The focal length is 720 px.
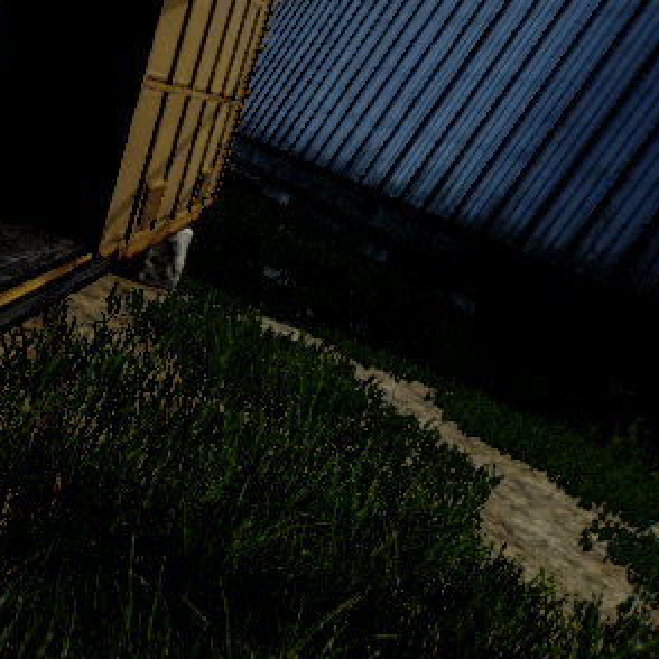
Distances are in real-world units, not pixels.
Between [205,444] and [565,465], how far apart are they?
17.5 ft

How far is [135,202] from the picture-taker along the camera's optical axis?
21.2 feet

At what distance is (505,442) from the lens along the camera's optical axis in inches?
350

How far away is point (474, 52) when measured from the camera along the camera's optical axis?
23.0 meters

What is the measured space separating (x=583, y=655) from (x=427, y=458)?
2.86 m

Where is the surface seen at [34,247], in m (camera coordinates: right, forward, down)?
(-2.20, 5.10, -0.62)

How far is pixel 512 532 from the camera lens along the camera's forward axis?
21.9 feet

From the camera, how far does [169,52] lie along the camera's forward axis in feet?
19.5

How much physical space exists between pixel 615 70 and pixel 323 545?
1689 centimetres

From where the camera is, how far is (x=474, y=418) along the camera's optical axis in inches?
363

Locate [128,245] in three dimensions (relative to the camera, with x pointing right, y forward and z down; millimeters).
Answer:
(-1973, 6769, -839)

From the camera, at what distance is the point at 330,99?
98.9 ft

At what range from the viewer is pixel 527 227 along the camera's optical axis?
17336 millimetres

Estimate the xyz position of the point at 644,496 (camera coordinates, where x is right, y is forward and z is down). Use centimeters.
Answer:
(356, 885, 186)

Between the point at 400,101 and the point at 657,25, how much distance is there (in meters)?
9.62

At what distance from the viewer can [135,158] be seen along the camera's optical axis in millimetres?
6036

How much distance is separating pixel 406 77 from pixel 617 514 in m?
20.4

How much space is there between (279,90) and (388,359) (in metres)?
28.2
